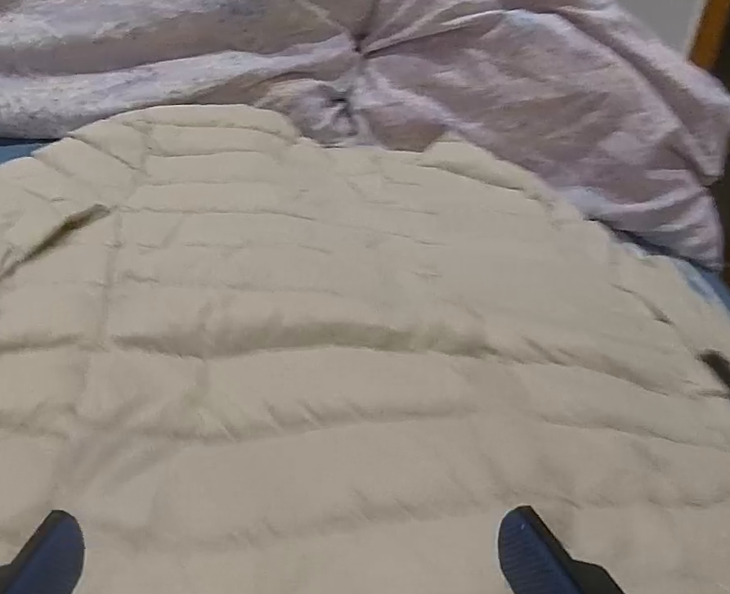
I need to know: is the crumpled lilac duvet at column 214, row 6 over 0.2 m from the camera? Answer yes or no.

Yes

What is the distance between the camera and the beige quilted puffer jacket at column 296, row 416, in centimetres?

20

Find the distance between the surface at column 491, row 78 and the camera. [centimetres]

51

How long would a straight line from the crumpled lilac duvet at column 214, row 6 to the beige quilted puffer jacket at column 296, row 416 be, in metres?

0.42

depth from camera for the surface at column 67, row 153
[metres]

0.35

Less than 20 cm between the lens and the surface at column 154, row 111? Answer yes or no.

No

